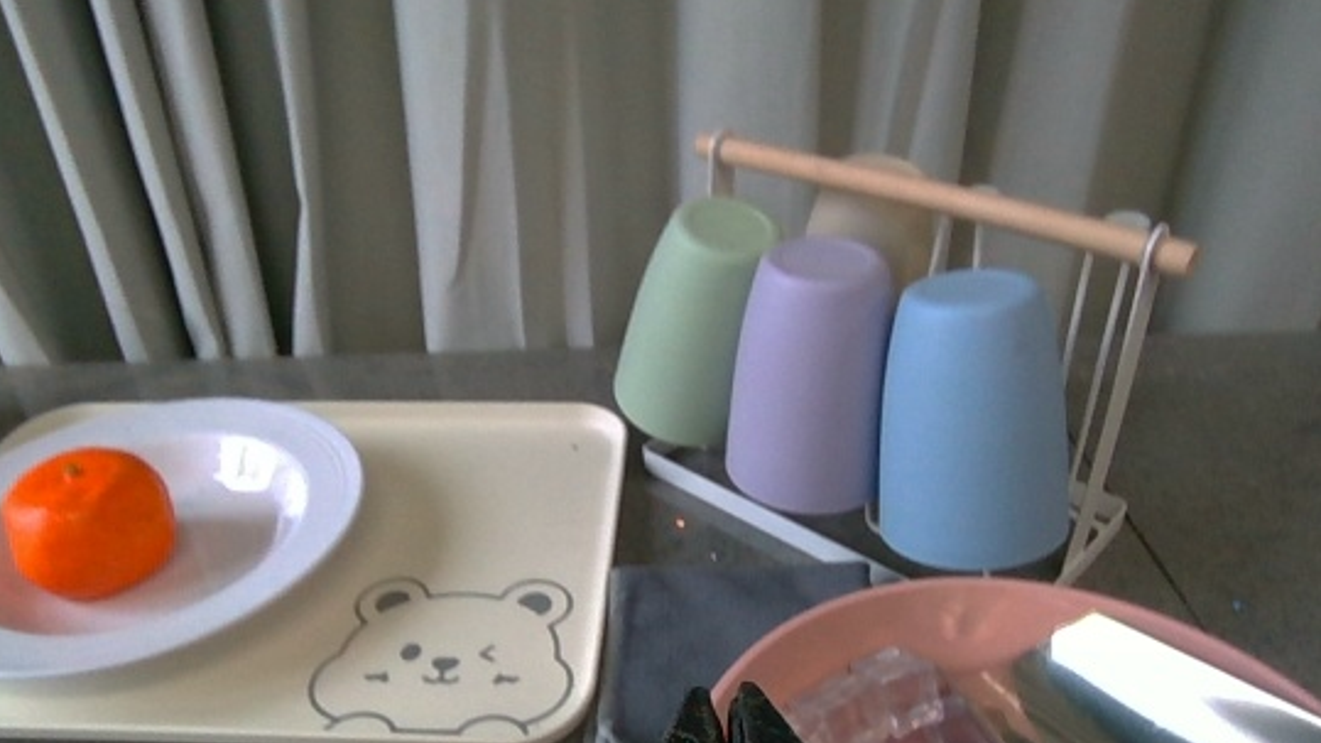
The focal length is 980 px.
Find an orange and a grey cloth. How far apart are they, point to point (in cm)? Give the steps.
Orange: pixel (87, 518), depth ~ 44.0 cm
Grey cloth: pixel (680, 619), depth ~ 43.1 cm
Difference in the image plane ~ 27.2 cm
Depth difference = 44.0 - 43.1 = 0.9 cm
Straight-line distance = sqrt(difference in the image plane**2 + depth difference**2) = sqrt(27.2**2 + 0.9**2) = 27.2 cm
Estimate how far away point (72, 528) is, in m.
0.44
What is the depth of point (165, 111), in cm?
58.8
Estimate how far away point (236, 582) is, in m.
0.46
